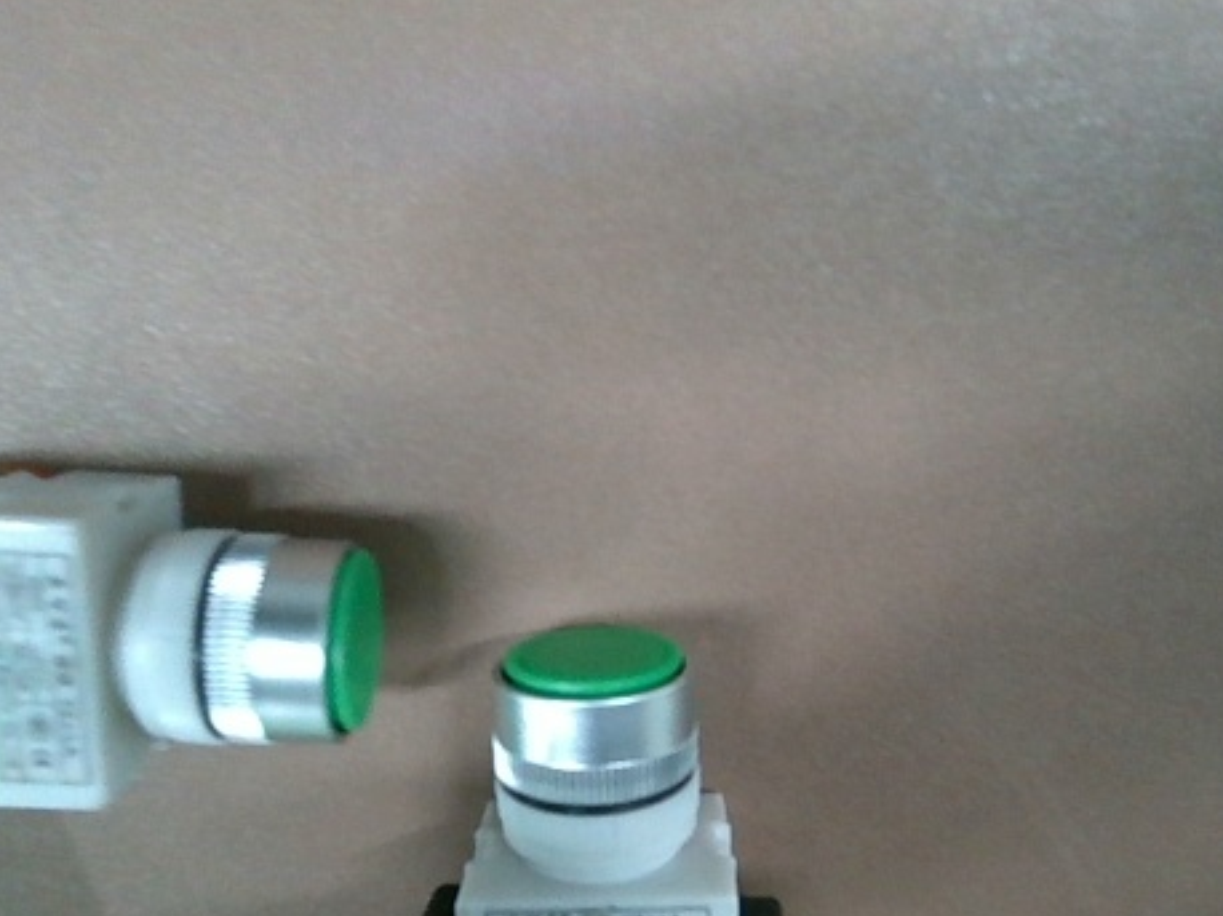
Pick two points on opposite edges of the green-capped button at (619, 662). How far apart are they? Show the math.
Real size ≈ 2.4 cm
Edges: (506, 662), (684, 662)
Apparent size = 684 − 506 = 178 px
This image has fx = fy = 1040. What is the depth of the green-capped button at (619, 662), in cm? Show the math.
Depth = focal length × real size ÷ apparent size = 1040 × 2.4 ÷ 178 = 14.0 cm
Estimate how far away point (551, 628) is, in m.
0.150
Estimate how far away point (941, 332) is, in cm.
14.0
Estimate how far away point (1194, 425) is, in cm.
14.6
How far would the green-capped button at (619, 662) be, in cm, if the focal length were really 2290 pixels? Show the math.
Depth = focal length × real size ÷ apparent size = 2290 × 2.4 ÷ 178 = 30.9 cm
